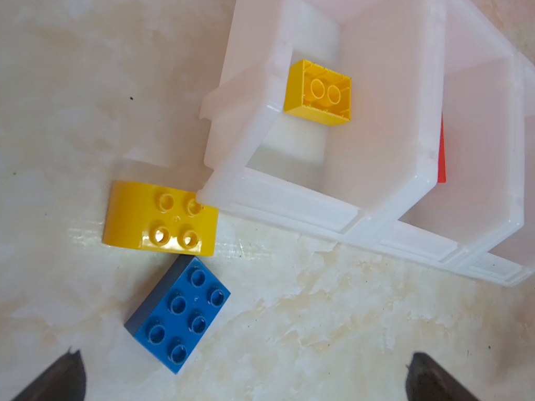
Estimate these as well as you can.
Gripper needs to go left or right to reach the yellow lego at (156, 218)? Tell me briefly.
left
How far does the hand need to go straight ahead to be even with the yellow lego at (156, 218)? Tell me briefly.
Close to 9.1 centimeters.
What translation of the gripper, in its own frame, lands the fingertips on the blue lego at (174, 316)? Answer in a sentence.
The gripper should go 3.6 centimeters to the left, 5.9 centimeters down and 7.1 centimeters forward.
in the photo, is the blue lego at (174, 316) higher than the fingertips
Yes.
